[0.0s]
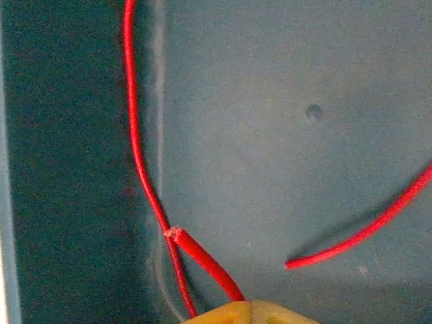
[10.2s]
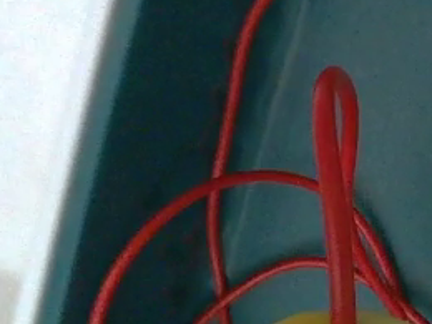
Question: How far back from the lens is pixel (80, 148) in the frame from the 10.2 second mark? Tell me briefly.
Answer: 15.9 centimetres from the camera.

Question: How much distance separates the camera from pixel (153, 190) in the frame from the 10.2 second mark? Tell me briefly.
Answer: Close to 18.0 centimetres.

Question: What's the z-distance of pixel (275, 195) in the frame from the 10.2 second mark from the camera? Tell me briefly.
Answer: Looks like 20.4 centimetres.

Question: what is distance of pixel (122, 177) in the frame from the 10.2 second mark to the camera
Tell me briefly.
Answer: Maybe 16.7 centimetres.

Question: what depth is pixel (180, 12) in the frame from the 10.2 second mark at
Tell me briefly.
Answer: Around 16.1 centimetres.

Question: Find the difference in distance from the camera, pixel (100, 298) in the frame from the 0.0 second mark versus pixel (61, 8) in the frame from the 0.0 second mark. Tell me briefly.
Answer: Something like 2.5 centimetres.

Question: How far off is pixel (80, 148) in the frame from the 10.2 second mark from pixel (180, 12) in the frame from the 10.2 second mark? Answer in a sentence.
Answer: That's roughly 4.0 centimetres.

